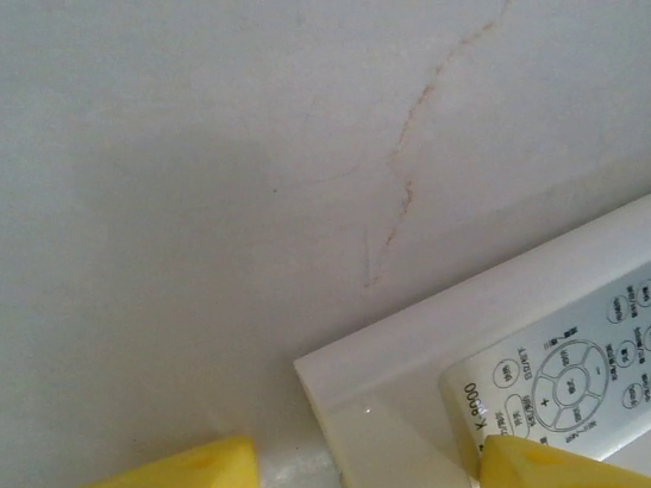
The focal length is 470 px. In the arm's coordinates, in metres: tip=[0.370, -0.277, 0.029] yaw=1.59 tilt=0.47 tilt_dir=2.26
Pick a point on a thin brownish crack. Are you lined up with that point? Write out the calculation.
Thin brownish crack: pixel (401, 143)
Going straight down, the gripper lands at: (369, 459)
Error right in the picture: about 0.011 m
Error up in the picture: about 0.062 m
Picture right, in the arm's axes = (cos(yaw), sin(yaw)) = (cos(1.59), sin(1.59)) = (-0.019, 1.000)
Picture up, in the arm's axes = (-sin(yaw), cos(yaw)) = (-1.000, -0.019)
Move = error right * picture right + error up * picture up = 0.011 * (-0.019, 1.000) + 0.062 * (-1.000, -0.019) = (-0.062, 0.010) m
New position = tip + move = (0.370, -0.277) + (-0.062, 0.010) = (0.308, -0.267) m
Length of the move = sqrt((-0.062)^2 + 0.010^2) = 0.063 m
Lined up (within 0.02 m)? 0.063 >= 0.02, so no
